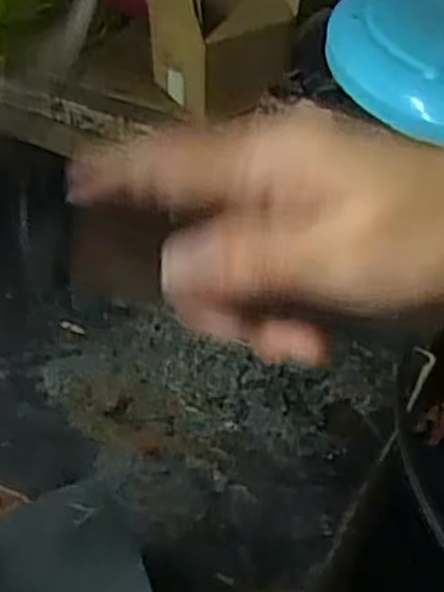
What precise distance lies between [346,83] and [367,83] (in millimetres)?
22

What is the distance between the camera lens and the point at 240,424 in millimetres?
372

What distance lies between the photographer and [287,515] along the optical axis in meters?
0.336

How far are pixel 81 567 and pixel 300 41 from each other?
890mm

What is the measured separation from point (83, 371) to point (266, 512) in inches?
4.63

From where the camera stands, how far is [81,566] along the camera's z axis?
10.78 inches

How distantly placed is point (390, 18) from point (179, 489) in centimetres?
52.7

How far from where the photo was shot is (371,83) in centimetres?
70.4

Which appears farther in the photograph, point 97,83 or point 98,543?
point 97,83

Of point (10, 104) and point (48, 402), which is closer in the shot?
point (48, 402)

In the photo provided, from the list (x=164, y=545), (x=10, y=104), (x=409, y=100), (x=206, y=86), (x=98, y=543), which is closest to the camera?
(x=98, y=543)

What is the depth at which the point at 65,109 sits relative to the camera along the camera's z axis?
3.743 feet

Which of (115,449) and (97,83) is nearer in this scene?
(115,449)

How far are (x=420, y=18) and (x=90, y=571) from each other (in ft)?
1.989

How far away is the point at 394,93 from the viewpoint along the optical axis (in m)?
0.698

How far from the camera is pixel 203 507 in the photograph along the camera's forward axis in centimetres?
34.1

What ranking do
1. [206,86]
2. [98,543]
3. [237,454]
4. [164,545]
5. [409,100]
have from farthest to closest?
[206,86], [409,100], [237,454], [164,545], [98,543]

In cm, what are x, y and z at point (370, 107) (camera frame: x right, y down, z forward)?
(12.6, -15.8, 70.6)

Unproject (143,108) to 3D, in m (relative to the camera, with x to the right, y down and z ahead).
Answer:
(-0.100, -0.235, 1.069)

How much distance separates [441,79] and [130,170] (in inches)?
19.60

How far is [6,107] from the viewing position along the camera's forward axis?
4.033 ft

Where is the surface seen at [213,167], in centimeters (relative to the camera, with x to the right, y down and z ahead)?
(-0.2, -3.6, 23.8)

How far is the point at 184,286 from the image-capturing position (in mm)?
238
